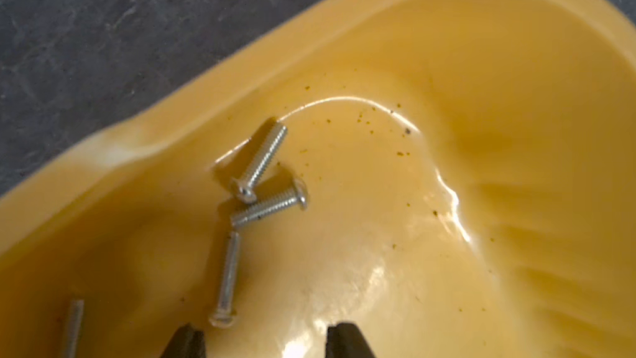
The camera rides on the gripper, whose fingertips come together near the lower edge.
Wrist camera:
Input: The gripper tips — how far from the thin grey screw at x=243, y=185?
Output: 41 millimetres.
